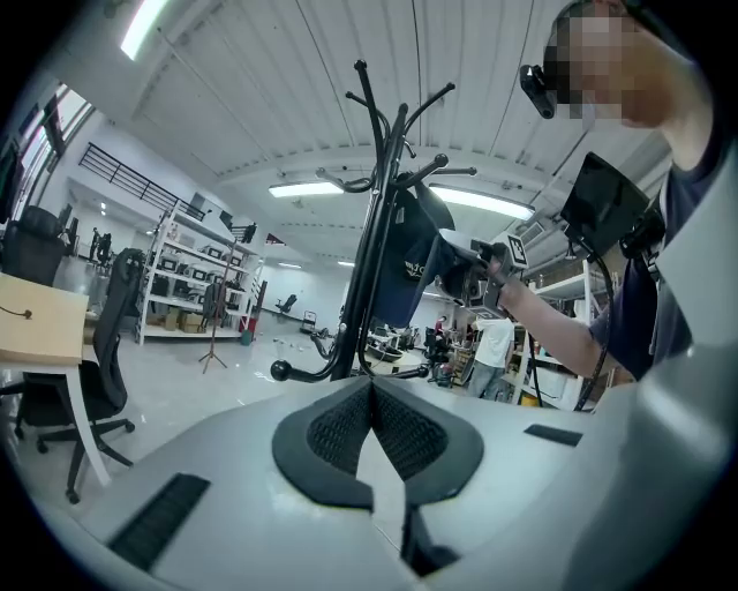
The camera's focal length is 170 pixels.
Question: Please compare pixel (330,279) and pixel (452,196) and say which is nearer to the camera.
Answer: Pixel (452,196)

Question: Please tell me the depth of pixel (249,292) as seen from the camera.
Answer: 3.09 m

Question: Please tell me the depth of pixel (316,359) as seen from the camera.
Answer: 3.24 m

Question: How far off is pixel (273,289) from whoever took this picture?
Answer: 5.08 m

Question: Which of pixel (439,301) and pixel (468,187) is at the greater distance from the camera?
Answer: Pixel (439,301)

